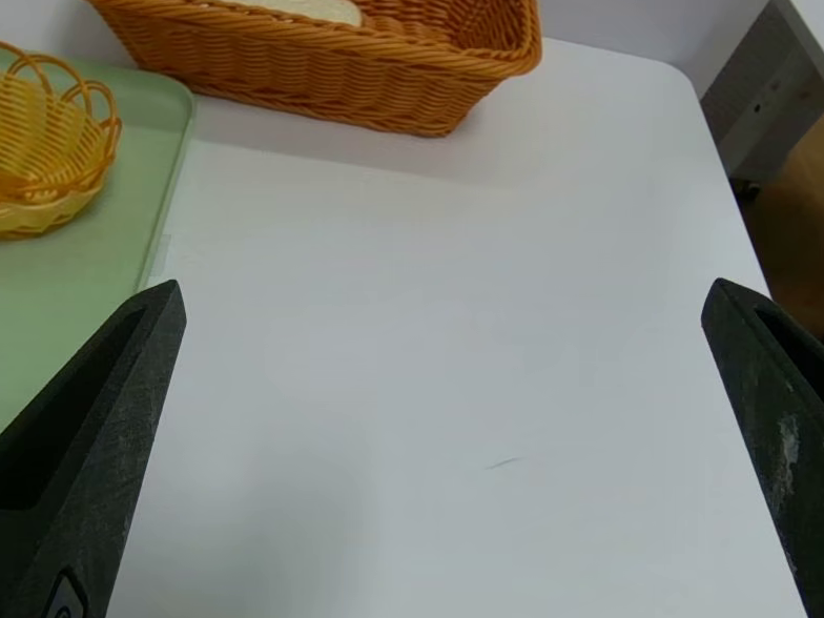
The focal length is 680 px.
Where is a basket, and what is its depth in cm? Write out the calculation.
Pixel: (398, 73)
Opposite edges: (122, 42), (540, 42)
Size in pixels = 540 - 122 = 418 px
Physical size ≈ 26.0 cm
Distance from the camera = focal length × physical size / size in pixels = 680 × 26.0 / 418 = 42.3 cm
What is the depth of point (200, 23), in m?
0.384
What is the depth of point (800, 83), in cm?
85.4
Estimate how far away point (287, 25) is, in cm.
38.2
